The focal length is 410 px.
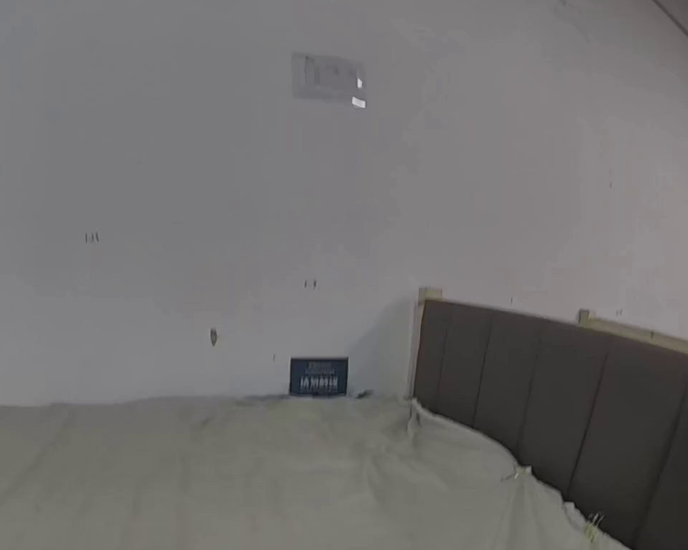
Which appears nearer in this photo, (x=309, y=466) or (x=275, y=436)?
(x=309, y=466)

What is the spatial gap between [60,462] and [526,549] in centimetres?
77.2

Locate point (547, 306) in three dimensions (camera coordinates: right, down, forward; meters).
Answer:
(0.785, 0.075, 1.493)

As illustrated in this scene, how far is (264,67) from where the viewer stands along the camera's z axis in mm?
1140

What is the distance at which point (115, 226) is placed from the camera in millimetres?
989

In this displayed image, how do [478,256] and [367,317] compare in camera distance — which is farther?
[478,256]

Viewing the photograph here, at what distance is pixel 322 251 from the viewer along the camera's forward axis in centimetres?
118.6

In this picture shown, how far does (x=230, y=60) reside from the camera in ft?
3.628

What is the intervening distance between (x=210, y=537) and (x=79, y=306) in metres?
0.806

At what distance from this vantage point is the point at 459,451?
0.747 metres

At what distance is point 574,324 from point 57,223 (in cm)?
122.1

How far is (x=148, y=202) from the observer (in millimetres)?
1021

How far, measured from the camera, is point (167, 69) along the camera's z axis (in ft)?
3.423

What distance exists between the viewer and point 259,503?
1.712ft

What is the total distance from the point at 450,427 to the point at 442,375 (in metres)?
0.206

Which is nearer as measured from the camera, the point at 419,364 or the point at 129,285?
the point at 129,285

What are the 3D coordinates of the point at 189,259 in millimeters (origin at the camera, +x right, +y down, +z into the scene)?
(-409, -53, 1058)

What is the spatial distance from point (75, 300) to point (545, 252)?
5.197 feet

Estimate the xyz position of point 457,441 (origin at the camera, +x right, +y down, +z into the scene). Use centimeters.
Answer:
(24.7, 31.9, 78.5)

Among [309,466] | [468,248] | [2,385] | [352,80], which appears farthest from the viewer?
[468,248]

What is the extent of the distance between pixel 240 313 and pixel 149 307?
0.254 meters

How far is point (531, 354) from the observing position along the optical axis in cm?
74.1

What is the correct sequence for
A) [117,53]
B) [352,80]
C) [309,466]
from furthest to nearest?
[352,80]
[117,53]
[309,466]
